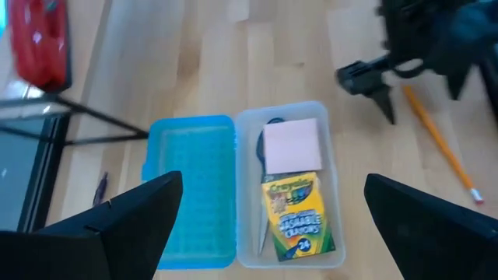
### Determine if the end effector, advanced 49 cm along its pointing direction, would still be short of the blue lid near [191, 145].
No.

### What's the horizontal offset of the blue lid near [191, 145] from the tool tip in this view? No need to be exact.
I'd say 11 cm left.

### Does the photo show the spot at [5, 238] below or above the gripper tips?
In the photo, the spot at [5, 238] is below the gripper tips.

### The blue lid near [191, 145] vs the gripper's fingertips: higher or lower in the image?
The blue lid near [191, 145] is higher in the image.

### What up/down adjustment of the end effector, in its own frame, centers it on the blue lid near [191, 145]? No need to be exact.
Shift 9 cm down.

